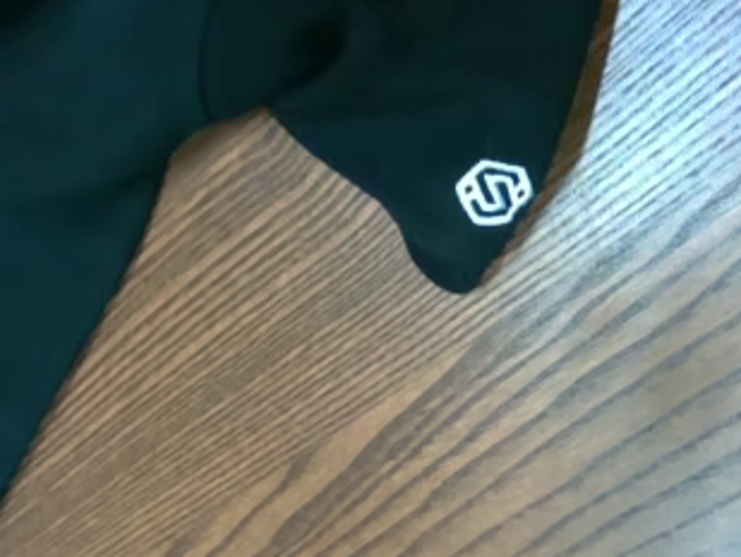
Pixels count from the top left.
Operator: Can you estimate how wide the logo @ (495, 190) actually is?
Robot: 1.7 cm
Operator: camera to the logo @ (495, 190) distance pls
Robot: 19.4 cm
